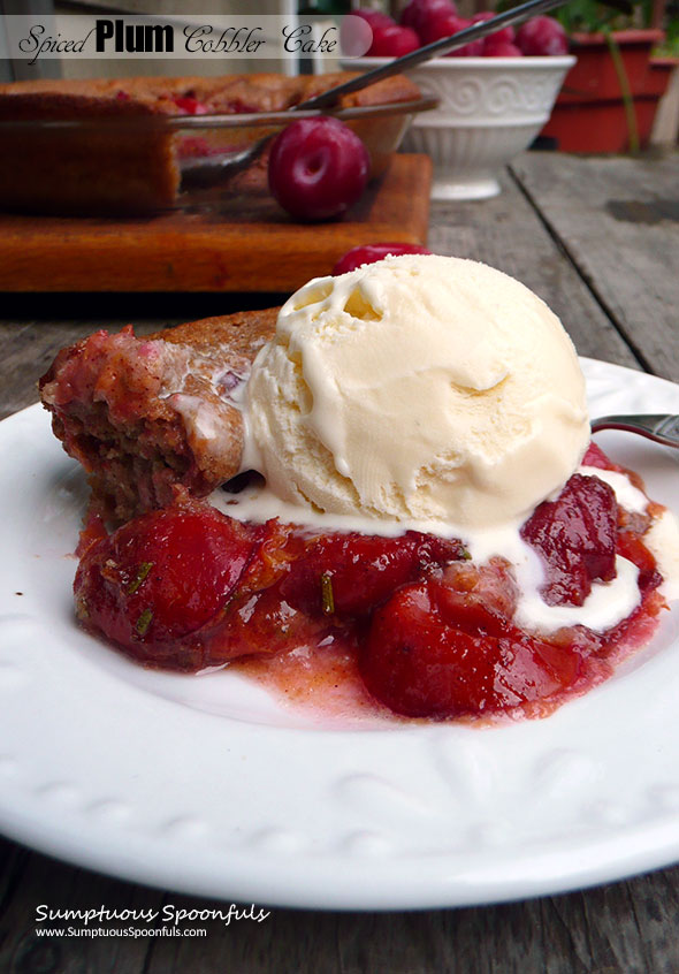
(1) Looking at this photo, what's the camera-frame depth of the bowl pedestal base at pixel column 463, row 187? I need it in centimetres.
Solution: Roughly 93.2 cm
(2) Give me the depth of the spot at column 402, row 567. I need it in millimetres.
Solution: Roughly 501 mm
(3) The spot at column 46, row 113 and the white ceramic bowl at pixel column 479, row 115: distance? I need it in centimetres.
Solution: Roughly 30.6 cm
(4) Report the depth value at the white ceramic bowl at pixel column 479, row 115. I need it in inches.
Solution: Roughly 34.2 in
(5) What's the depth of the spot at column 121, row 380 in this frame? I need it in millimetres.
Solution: Roughly 512 mm
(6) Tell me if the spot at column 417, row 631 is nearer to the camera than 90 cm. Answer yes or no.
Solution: Yes
